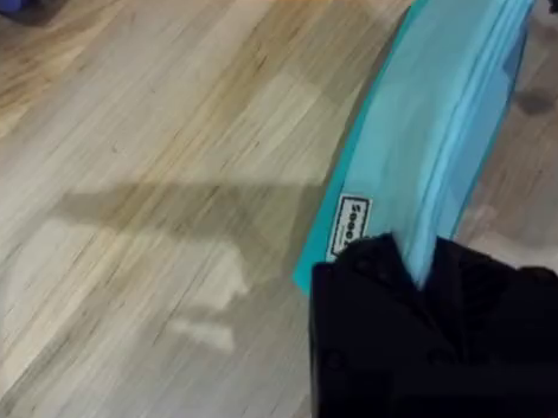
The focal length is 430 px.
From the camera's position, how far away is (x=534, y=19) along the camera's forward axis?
294 millimetres

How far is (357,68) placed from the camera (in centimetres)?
27.7

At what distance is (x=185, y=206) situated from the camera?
259mm

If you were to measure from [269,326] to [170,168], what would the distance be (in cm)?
11.1

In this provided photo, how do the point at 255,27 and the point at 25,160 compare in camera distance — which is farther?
the point at 255,27

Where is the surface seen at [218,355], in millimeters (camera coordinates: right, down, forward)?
(-35, 86, 254)

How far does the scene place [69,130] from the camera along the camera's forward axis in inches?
10.02

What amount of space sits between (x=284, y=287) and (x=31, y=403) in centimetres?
15.1

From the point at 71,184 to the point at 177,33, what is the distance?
10.8cm

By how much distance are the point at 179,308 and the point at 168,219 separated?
52 mm

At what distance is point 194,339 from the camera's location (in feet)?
0.832

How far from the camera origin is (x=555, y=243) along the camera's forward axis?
0.284 meters

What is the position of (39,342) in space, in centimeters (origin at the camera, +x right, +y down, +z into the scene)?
(-13.1, 7.4, 24.5)

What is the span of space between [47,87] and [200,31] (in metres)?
0.093

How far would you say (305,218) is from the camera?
266mm

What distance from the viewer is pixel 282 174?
10.48 inches

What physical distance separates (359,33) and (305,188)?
0.354 feet

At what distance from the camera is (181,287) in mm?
255

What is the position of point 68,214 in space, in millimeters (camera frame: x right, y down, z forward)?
(-119, 3, 251)
